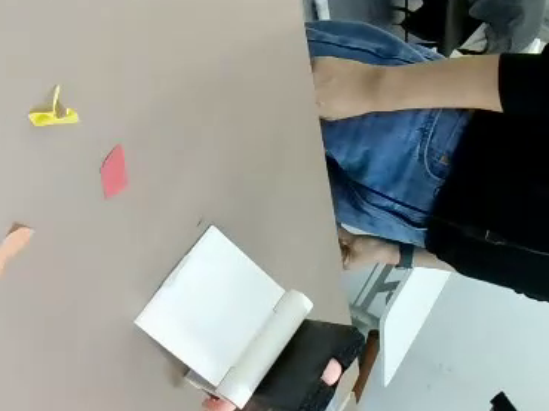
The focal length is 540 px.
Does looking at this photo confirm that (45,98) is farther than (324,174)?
No

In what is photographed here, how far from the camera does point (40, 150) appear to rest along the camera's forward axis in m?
0.274

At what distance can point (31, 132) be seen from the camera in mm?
264

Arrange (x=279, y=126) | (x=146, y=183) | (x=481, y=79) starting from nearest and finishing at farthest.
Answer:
(x=146, y=183) → (x=279, y=126) → (x=481, y=79)

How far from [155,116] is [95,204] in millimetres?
67

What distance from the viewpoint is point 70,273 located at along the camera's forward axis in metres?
0.327

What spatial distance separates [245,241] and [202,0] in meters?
0.239

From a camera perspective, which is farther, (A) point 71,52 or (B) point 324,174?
(B) point 324,174

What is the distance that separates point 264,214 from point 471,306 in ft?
11.075

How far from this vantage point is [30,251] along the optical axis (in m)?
0.292

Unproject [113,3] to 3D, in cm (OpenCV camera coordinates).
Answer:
(-8.8, -11.2, 27.3)

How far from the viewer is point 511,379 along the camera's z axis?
137.31 inches

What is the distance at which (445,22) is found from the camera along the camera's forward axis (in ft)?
6.499

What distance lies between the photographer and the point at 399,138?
2.450 feet

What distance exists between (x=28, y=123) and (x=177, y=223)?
0.163m

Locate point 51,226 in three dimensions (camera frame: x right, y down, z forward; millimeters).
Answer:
(-132, 10, 300)

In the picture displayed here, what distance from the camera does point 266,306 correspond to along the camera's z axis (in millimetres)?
445

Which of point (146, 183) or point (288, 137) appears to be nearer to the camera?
point (146, 183)

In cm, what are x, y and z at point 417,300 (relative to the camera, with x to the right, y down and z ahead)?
(41.3, 27.1, 149.6)

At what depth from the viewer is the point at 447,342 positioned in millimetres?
3756

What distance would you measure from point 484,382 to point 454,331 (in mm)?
498

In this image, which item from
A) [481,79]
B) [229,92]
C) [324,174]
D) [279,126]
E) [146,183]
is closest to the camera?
[146,183]

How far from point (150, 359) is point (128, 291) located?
9.2 cm
